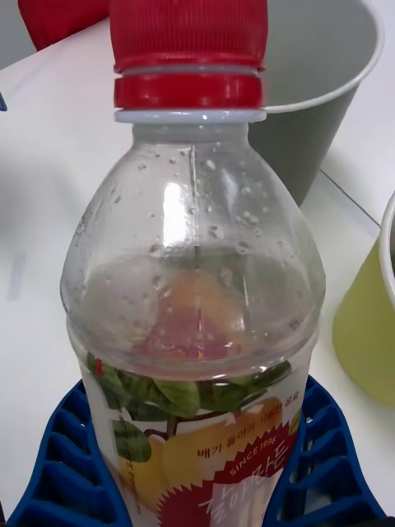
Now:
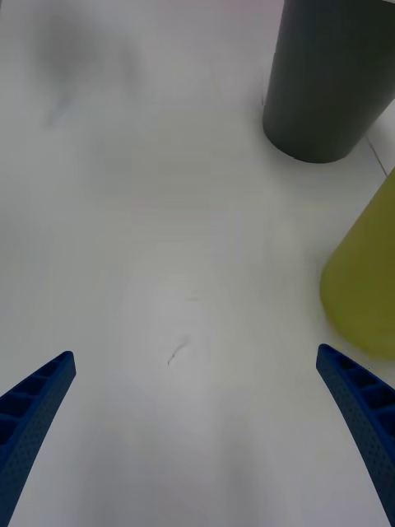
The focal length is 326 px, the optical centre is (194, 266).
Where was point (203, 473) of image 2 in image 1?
out of view
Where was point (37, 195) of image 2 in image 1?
[33, 382]
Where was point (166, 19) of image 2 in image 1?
[75, 124]
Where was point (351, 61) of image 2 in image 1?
[273, 149]
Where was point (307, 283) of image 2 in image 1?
[322, 356]
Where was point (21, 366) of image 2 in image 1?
out of view
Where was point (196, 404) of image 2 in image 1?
out of view
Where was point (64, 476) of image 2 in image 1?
out of view
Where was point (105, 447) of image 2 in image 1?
out of view
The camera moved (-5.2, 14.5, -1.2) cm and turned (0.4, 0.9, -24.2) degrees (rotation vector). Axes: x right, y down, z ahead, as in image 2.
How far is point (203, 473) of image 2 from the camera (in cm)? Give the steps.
Same point in image 1: out of view, so can't triangulate
Depth by eye: about 30.9 cm
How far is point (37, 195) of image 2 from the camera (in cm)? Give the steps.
Same point in image 1: (33, 382)
Lens distortion: small
Corrected for the turn = (33, 382) rotated by (-0.4, -0.9, 24.2) degrees = (-8, 307)
Disparity in y = 307 - 195 = 112 px
Pixels from centre = 307 - 266 = 41 px
Depth = (focal length * move down - pixels from centre * move ahead) / disparity = (326 * 14.5 - 41 * (-1.2)) / 112 = (4727 - (-49.2)) / 112 = 4776.2 / 112 = 42.6 cm
